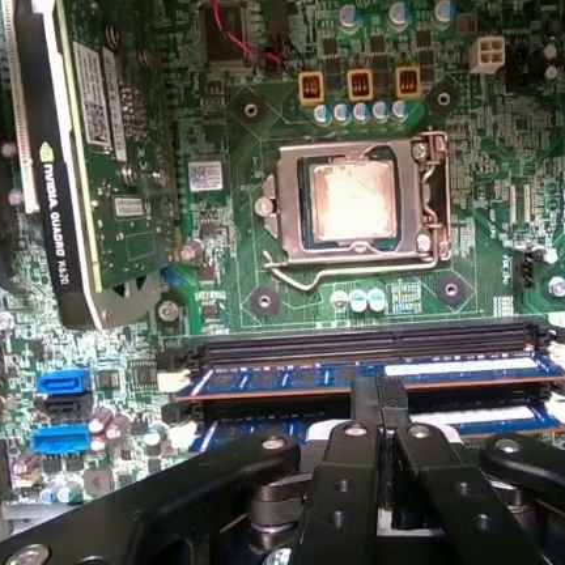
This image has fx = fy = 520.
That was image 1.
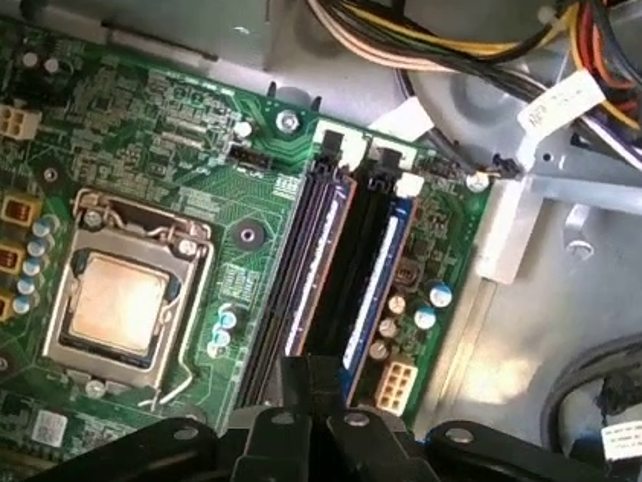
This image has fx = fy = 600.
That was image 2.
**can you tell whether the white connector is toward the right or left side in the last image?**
Left.

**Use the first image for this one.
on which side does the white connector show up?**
Right.

